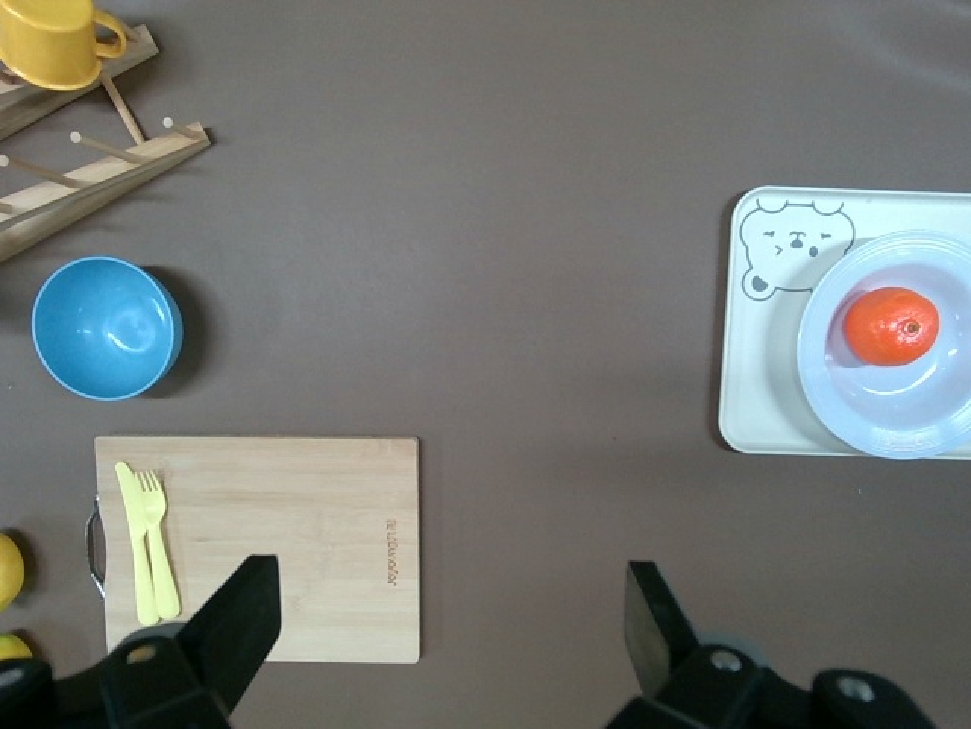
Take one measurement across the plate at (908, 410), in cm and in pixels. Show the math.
Actual size ≈ 22.0 cm
Opposite edges: (883, 237), (883, 456)
Apparent size = 456 − 237 = 219 px
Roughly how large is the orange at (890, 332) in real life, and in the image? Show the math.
Actual size ≈ 7.4 cm
Opposite edges: (890, 287), (890, 365)
Apparent size = 365 − 287 = 78 px
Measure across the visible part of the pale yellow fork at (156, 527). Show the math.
Actual size ≈ 15.6 cm
Opposite edges: (148, 471), (171, 617)
Apparent size = √((171 − 148)² + (617 − 471)²) = 148 px
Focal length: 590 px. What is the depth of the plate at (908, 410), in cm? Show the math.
Distance = focal length × actual size / apparent size = 590 × 22.0 / 219 = 59.3 cm
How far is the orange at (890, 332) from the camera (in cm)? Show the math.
Distance = focal length × actual size / apparent size = 590 × 7.4 / 78 = 56.0 cm
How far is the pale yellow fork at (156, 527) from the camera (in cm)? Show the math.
Distance = focal length × actual size / apparent size = 590 × 15.6 / 148 = 62.2 cm
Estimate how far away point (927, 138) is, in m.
0.579
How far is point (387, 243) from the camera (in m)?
0.589
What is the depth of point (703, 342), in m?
0.597
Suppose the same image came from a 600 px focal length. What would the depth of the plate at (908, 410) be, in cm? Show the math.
Distance = focal length × actual size / apparent size = 600 × 22.0 / 219 = 60.3 cm
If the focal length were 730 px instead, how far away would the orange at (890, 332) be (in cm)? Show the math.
Distance = focal length × actual size / apparent size = 730 × 7.4 / 78 = 69.3 cm
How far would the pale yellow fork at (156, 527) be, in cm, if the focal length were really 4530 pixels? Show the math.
Distance = focal length × actual size / apparent size = 4530 × 15.6 / 148 = 477.5 cm
